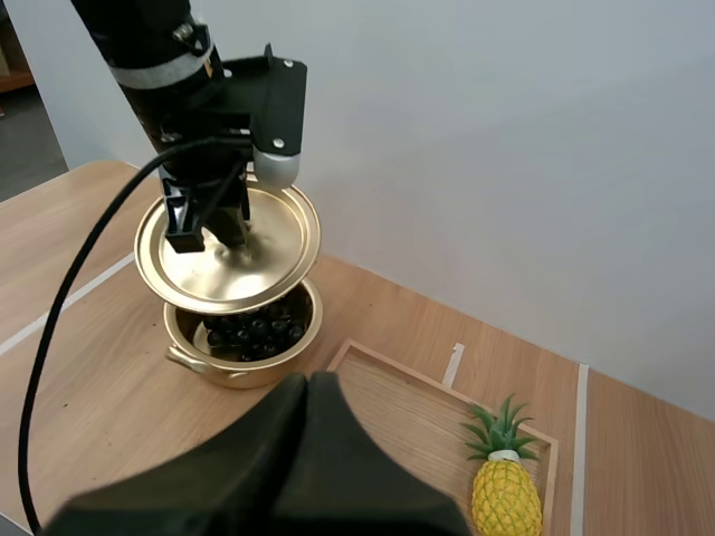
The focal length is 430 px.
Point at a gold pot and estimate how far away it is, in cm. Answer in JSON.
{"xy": [190, 351], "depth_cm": 40.9}
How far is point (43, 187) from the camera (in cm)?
65.7
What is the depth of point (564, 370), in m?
0.57
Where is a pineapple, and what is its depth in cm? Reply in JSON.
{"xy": [505, 497], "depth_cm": 37.5}
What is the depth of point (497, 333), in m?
0.60
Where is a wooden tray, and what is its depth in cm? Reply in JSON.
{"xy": [408, 412], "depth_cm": 47.8}
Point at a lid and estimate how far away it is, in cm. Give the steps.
Location: (219, 279)
Edge pixels: (139, 271), (320, 225)
Size in the image = sqrt((320 - 139)**2 + (271 - 225)**2) = 187 px
Actual size ~ 16.9 cm
Depth = focal length * actual size / size in the image = 430 * 16.9 / 187 = 38.9 cm
